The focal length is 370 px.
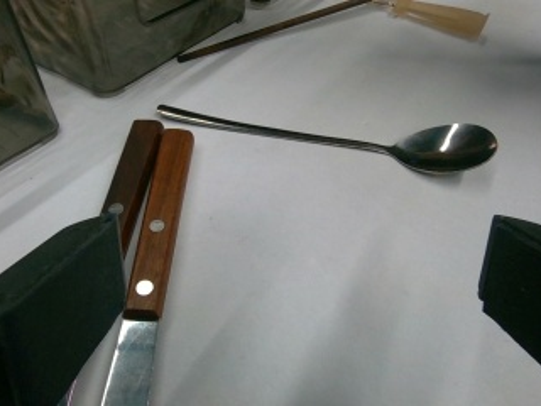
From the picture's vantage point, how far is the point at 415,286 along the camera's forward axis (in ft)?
0.514

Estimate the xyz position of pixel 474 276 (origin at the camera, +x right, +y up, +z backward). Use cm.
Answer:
(9.1, -3.3, -16.3)

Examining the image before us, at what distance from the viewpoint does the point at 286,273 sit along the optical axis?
0.154 metres

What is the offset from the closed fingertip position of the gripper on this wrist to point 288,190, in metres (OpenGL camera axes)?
(0.000, 0.014, -0.070)

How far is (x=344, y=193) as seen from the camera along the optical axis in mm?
187

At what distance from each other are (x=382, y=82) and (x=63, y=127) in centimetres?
20.7

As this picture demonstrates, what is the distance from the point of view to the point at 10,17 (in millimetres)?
147

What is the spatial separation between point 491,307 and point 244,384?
8.2cm

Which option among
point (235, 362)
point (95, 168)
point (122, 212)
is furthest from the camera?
point (95, 168)

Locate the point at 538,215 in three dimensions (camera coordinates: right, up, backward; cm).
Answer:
(14.1, -0.7, -19.2)

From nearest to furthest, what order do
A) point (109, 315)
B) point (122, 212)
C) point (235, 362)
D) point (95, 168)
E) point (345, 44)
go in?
point (109, 315)
point (235, 362)
point (122, 212)
point (95, 168)
point (345, 44)

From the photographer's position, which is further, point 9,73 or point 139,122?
point 139,122

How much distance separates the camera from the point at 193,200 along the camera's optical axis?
0.173 m

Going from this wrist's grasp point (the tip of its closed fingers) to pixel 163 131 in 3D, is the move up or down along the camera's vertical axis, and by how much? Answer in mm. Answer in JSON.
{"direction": "up", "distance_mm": 45}

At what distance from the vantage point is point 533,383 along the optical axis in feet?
0.445

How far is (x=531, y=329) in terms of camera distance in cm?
7.2

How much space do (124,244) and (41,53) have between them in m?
0.149

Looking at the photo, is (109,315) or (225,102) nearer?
(109,315)

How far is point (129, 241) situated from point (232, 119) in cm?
9.9

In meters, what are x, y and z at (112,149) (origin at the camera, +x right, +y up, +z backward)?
(-0.082, 0.028, -0.189)

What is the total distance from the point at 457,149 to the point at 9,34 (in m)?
0.216

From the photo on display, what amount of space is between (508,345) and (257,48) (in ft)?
0.777

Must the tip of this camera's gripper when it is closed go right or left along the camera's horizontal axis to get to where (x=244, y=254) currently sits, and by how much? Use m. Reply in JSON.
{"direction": "left", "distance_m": 0.020}

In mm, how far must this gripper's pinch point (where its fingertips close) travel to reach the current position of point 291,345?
50

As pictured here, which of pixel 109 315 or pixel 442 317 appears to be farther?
pixel 442 317

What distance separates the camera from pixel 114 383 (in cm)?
11.6

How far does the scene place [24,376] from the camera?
0.055 m
